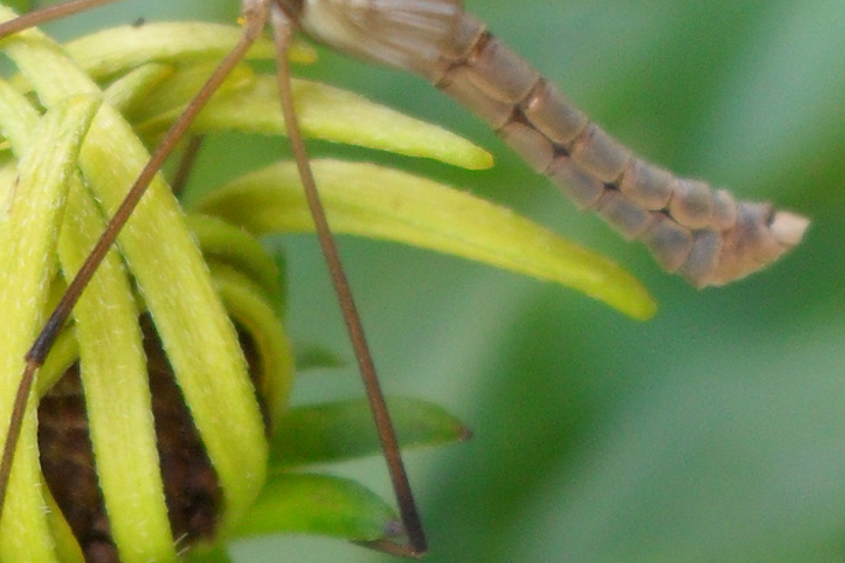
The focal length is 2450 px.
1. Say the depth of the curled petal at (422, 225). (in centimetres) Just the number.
7.4
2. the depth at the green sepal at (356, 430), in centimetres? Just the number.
7.8
